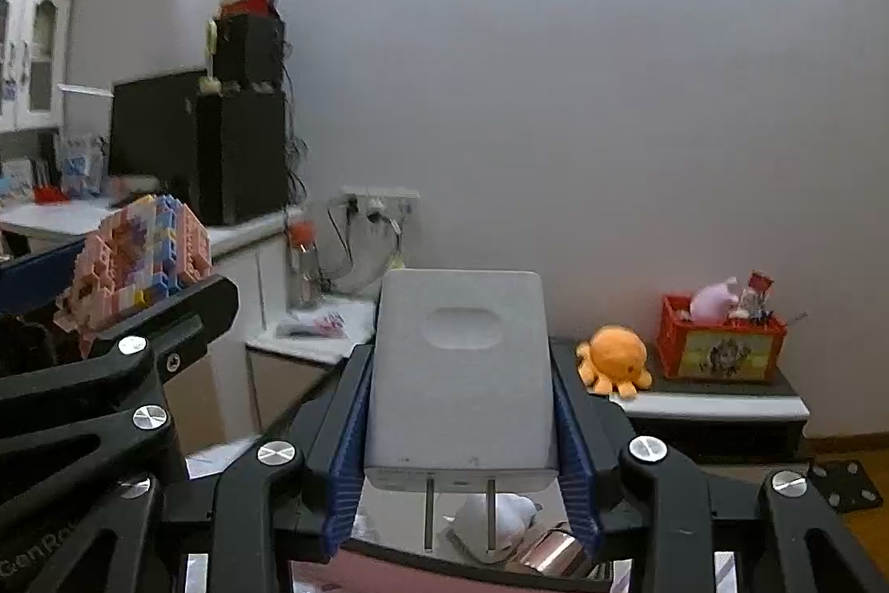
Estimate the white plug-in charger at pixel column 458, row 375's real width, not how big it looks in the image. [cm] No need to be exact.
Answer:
4 centimetres.
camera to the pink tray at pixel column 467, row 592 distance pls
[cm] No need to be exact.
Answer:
24 centimetres.
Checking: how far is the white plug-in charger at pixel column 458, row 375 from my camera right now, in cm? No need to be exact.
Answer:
9 centimetres.
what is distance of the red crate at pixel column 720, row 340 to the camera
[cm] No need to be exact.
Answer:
108 centimetres.
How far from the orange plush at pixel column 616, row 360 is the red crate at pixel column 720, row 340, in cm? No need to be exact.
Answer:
29 centimetres.
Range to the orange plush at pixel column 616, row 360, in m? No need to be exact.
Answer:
1.07 metres.
